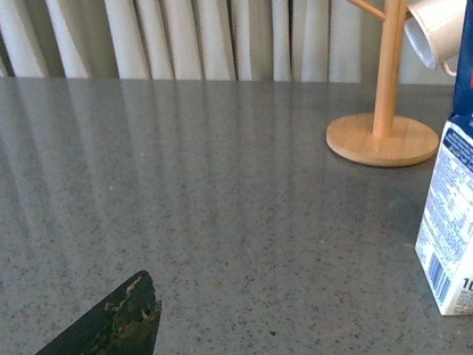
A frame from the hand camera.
### how much further forward from the jaw tips to the wooden mug tree
Answer in centimeters.
Roughly 39.0 cm.

### Which way is the wooden mug tree, left or right of the gripper jaws?
Right.

